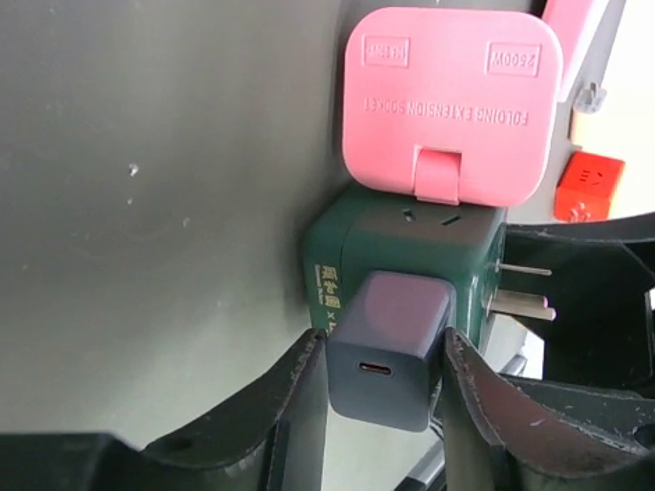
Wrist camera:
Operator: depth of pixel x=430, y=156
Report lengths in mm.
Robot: 168 mm
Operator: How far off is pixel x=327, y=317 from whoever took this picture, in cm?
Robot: 18.3 cm
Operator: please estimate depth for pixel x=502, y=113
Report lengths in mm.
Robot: 151 mm
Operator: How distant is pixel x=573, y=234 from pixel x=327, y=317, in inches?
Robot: 3.9 in
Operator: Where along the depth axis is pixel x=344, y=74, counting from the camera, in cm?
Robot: 16.8 cm
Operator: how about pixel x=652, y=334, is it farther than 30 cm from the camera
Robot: no
